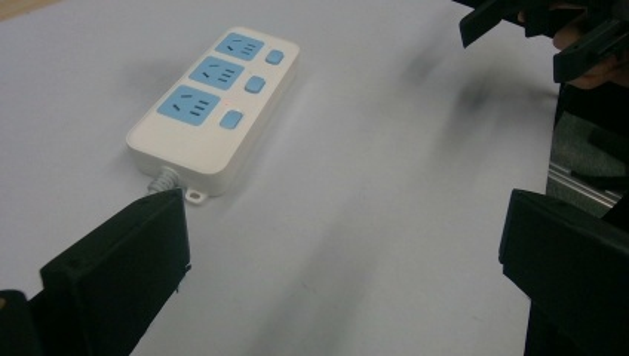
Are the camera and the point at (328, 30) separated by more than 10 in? Yes
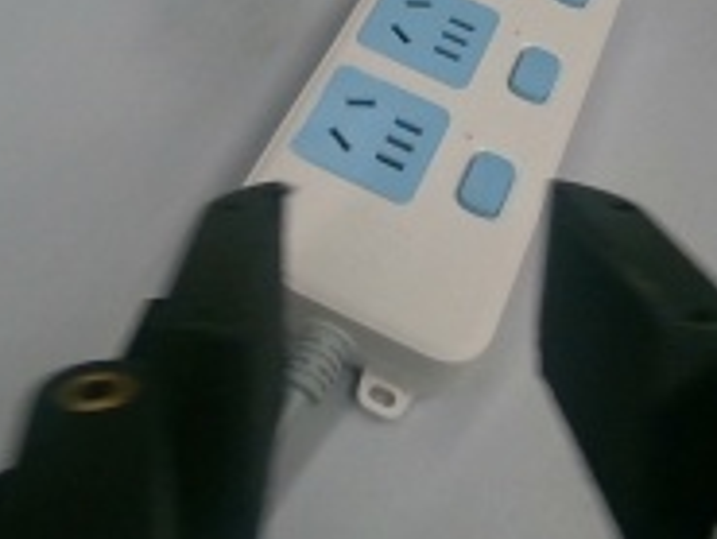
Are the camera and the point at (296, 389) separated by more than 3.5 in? Yes
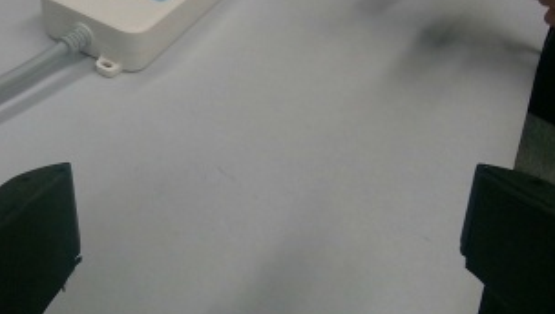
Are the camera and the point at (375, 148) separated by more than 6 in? Yes
